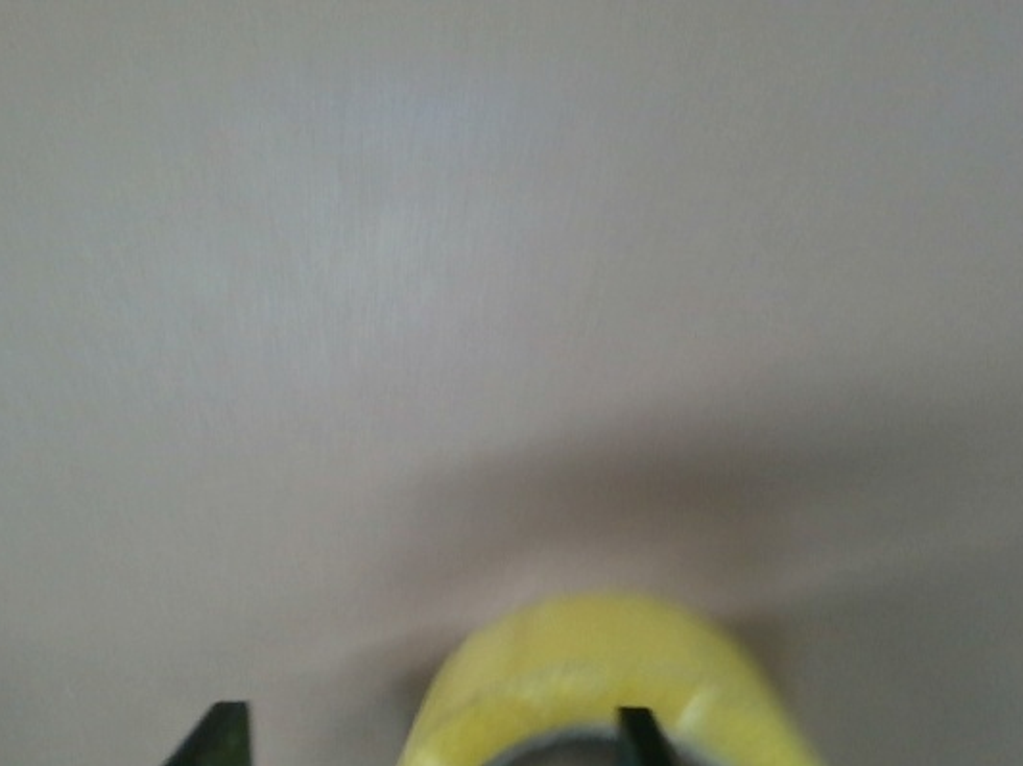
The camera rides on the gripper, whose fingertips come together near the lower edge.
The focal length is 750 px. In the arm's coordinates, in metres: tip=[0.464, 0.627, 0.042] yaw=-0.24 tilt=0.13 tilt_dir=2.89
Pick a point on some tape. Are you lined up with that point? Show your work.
Tape: pixel (542, 676)
Spot straight below the gripper: (446, 715)
Offset right in the picture ~ 0.022 m
Offset up in the picture ~ 0.011 m
Picture right, in the arm's axes = (cos(yaw), sin(yaw)) = (cos(-0.24), sin(-0.24)) = (0.971, -0.238)
Picture up, in the arm's axes = (-sin(yaw), cos(yaw)) = (0.238, 0.971)
Move = offset right * picture right + offset up * picture up = 0.022 * (0.971, -0.238) + 0.011 * (0.238, 0.971) = (0.024, 0.005) m
New position = tip + move = (0.464, 0.627) + (0.024, 0.005) = (0.488, 0.632) m
Distance to move = sqrt(0.024**2 + 0.005**2) = 0.025 m
Lined up (within 0.02 m)? 0.025 >= 0.02, so no
